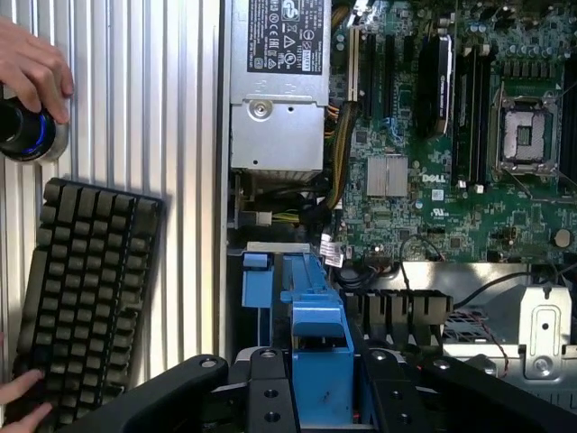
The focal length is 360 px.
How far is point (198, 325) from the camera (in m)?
0.418
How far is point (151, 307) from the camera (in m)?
0.415
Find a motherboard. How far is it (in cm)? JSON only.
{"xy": [432, 162], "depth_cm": 39.3}
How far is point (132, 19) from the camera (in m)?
0.398
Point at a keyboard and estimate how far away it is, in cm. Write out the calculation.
Location: (86, 289)
Endpoints: (24, 300), (139, 322)
Size in the image = sqrt((139 - 24)^2 + (322 - 300)^2) = 117 px
Real size ≈ 12.1 cm
Distance from the camera = focal length * real size / size in the image = 360 * 12.1 / 117 = 37.2 cm
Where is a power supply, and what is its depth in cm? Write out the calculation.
Location: (275, 81)
Endpoints: (230, 90), (328, 90)
Size in the image = 328 - 230 = 98 px
Real size ≈ 6.6 cm
Distance from the camera = focal length * real size / size in the image = 360 * 6.6 / 98 = 24.2 cm
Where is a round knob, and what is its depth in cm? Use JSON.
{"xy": [22, 135], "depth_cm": 35.5}
